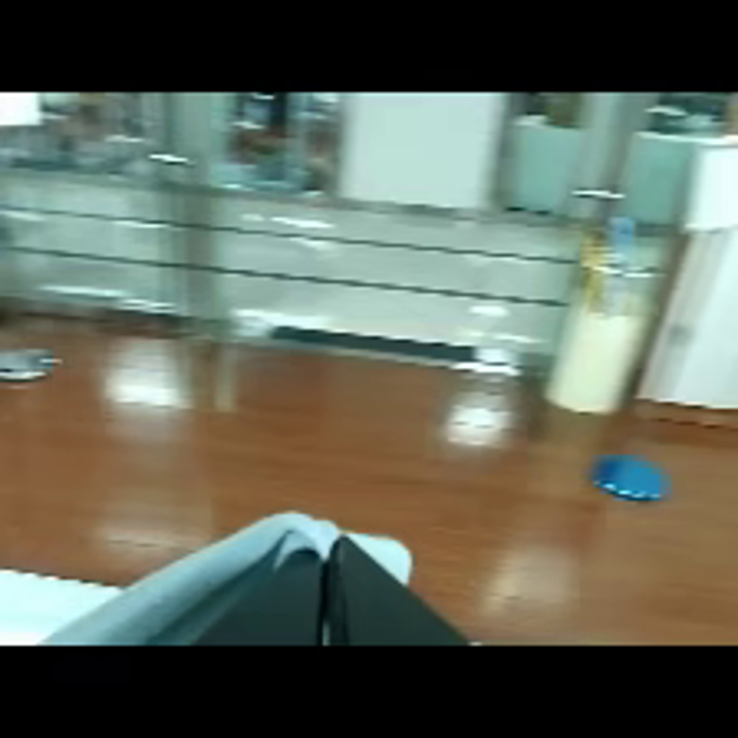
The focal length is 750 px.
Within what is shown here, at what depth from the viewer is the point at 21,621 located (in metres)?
0.936

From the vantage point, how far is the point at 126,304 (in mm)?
1999

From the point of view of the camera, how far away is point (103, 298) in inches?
79.02
